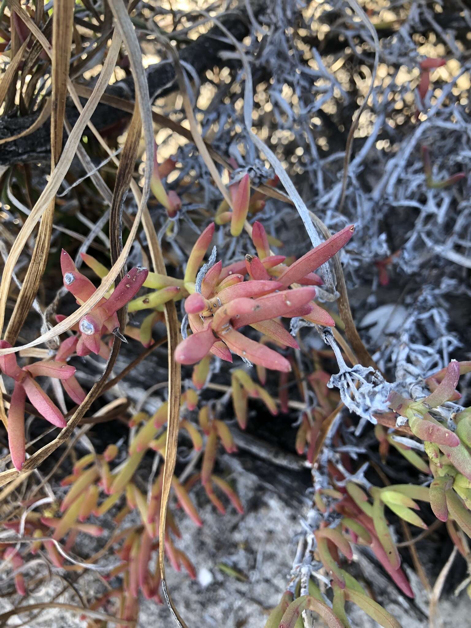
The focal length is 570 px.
1. Who is nearer to the camera, point column 3, row 185 or the pink succulent leaf seen at column 17, row 426?
pink succulent leaf seen at column 17, row 426
2. From the viewpoint of this shot, is point column 16, row 149 under 10 inches away? Return a boolean.
true
3. Tell me how far into the scene point column 1, row 141 sits, measured from the camera. I need it in inches. Just the number.
7.7
4. How far into the scene is point column 372, row 530, counting from the camera, in inches? Just the number.
8.2
5. Please give distance of the pink succulent leaf seen at column 17, row 426 from point column 372, row 530. I need it in inches. Just the number.
5.1
